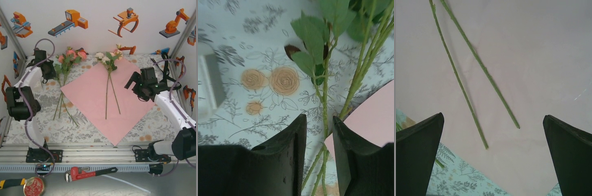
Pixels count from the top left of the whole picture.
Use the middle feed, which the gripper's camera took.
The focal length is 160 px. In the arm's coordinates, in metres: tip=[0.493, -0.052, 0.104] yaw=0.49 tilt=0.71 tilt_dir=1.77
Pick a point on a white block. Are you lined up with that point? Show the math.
White block: at (205, 81)
Going straight down, the gripper lands at: (306, 100)
Gap right in the picture ≈ -0.109 m
Gap up in the picture ≈ 0.033 m
Picture right, in the arm's axes = (cos(yaw), sin(yaw)) = (cos(0.49), sin(0.49)) = (0.882, 0.471)
Picture up, in the arm's axes = (-sin(yaw), cos(yaw)) = (-0.471, 0.882)
Move = gap right * picture right + gap up * picture up = -0.109 * (0.882, 0.471) + 0.033 * (-0.471, 0.882) = (-0.112, -0.022) m
Target = tip + move = (0.493, -0.052) + (-0.112, -0.022) = (0.381, -0.074) m
Length of the move = sqrt((-0.112)^2 + (-0.022)^2) = 0.114 m
Lined up (within 0.02 m)? 0.114 >= 0.02, so no
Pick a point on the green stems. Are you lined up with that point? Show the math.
Green stems: at (325, 102)
Going straight down, the gripper lands at: (306, 100)
Gap right in the picture ≈ 0.025 m
Gap up in the picture ≈ -0.002 m
Picture right, in the arm's axes = (cos(yaw), sin(yaw)) = (cos(0.49), sin(0.49)) = (0.882, 0.471)
Picture up, in the arm's axes = (-sin(yaw), cos(yaw)) = (-0.471, 0.882)
Move = gap right * picture right + gap up * picture up = 0.025 * (0.882, 0.471) + (-0.002) * (-0.471, 0.882) = (0.023, 0.010) m
Target = tip + move = (0.493, -0.052) + (0.023, 0.010) = (0.516, -0.042) m
Length of the move = sqrt(0.023^2 + 0.010^2) = 0.025 m
Lined up (within 0.02 m)? 0.025 >= 0.02, so no
